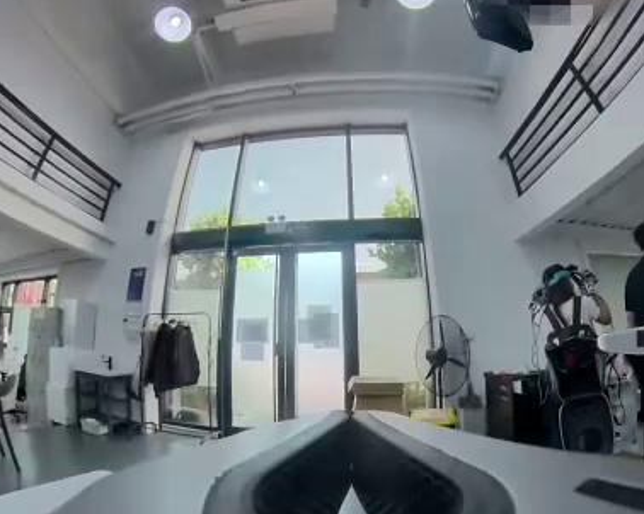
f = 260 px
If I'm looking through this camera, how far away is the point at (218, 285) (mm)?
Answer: 3106 mm
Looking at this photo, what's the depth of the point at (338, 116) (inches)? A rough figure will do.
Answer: 139 in
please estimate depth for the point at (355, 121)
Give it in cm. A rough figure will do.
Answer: 362 cm
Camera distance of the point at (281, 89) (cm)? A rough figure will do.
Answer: 332 cm
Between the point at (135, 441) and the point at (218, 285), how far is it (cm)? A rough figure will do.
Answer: 204 cm
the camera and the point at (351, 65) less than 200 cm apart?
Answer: no
